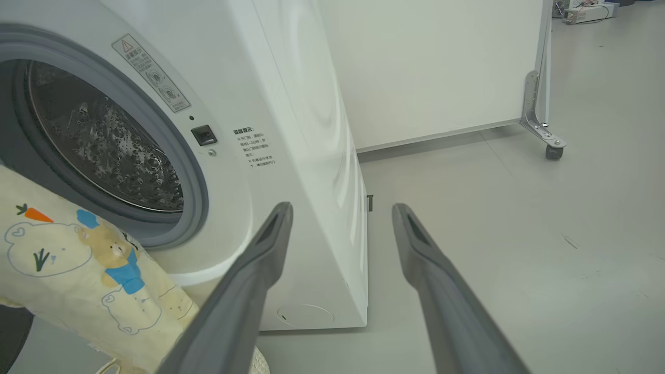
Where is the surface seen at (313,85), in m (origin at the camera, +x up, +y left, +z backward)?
(0.145, 0.023, -0.372)

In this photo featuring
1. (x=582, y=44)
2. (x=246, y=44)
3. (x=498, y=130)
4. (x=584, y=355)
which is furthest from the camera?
(x=582, y=44)

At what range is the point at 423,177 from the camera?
2.673 feet

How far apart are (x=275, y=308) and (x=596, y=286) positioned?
570 mm

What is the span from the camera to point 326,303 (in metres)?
0.422

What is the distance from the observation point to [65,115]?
0.405 metres

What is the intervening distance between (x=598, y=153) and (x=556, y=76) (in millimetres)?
655

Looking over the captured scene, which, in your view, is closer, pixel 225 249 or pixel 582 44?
pixel 225 249

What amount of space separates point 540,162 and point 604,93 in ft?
1.757

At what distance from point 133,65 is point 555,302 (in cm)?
68.8

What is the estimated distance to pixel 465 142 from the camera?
90.7cm

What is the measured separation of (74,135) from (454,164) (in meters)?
0.927

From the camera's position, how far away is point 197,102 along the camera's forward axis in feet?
0.806

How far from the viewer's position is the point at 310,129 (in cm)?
32.5

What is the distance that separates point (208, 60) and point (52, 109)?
0.381 metres

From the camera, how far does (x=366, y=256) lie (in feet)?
1.957

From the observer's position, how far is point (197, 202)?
1.066 feet

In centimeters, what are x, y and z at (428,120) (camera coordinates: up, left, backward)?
(21.1, -31.8, -82.5)

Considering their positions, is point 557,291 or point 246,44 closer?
point 246,44

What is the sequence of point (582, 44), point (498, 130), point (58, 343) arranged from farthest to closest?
1. point (582, 44)
2. point (498, 130)
3. point (58, 343)

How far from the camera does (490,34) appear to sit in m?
0.679

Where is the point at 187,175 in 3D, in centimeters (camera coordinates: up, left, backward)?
(1.2, 16.6, -29.9)

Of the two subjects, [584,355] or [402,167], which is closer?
[584,355]
